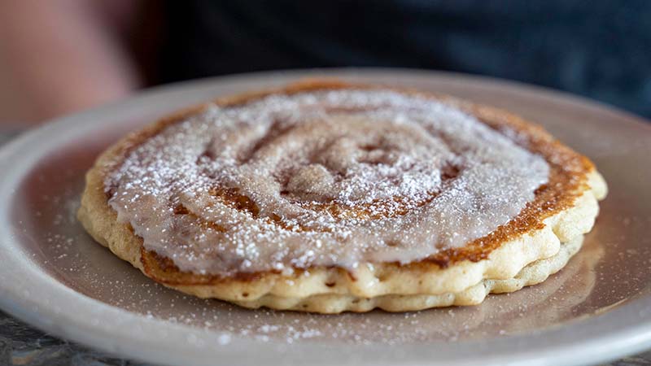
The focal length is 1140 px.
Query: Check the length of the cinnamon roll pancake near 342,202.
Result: Approximately 165 mm
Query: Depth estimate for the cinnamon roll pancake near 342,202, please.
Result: Approximately 361 mm
